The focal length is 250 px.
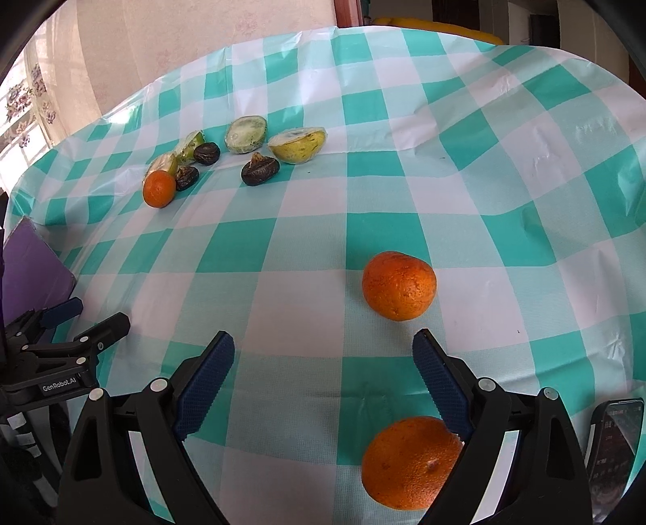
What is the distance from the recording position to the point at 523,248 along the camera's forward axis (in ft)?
0.486

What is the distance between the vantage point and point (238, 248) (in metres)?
0.185

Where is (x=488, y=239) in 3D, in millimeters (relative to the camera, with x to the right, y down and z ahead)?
(125, -22, 160)

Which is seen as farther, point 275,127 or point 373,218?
point 275,127

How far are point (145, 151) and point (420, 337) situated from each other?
506mm

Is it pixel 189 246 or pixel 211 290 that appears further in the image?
pixel 189 246

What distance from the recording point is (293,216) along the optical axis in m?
0.200

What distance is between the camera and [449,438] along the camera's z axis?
70 millimetres

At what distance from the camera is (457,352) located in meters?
0.115

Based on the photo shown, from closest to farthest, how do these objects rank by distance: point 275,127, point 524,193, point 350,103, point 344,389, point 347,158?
point 344,389 → point 524,193 → point 347,158 → point 350,103 → point 275,127

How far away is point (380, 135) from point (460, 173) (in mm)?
115

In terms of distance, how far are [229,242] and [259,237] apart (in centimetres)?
2.7

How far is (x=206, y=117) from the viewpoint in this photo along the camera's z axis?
0.320m

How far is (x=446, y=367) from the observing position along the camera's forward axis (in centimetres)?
7.8

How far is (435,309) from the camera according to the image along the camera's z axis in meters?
0.133

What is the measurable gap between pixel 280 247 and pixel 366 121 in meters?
0.216

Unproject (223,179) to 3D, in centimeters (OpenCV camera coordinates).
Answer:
(-12.0, -10.5, 26.4)
